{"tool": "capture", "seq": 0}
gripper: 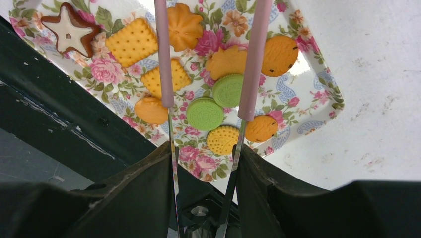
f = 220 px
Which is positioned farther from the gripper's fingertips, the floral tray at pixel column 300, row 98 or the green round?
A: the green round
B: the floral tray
B

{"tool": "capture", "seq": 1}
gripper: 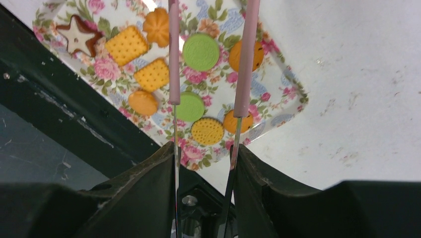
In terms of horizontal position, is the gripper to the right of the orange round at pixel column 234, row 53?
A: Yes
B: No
B

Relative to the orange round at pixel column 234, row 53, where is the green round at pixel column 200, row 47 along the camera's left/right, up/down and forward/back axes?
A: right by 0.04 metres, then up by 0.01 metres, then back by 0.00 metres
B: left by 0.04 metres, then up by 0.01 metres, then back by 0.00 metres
B

